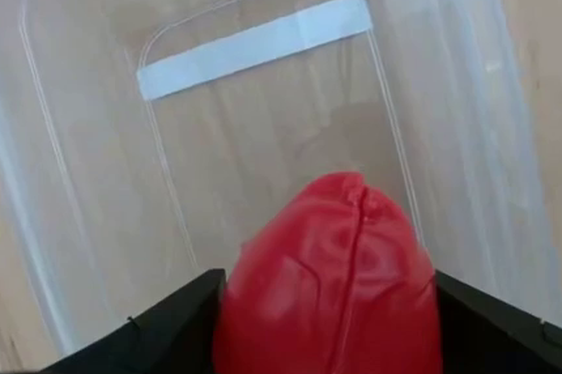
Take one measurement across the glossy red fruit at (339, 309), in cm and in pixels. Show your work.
Real size: about 4.3 cm
Edge pixels: (221, 309), (437, 309)
Apparent size = 437 - 221 = 216 px
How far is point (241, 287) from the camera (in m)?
0.084
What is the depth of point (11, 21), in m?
0.158
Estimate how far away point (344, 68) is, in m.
0.135
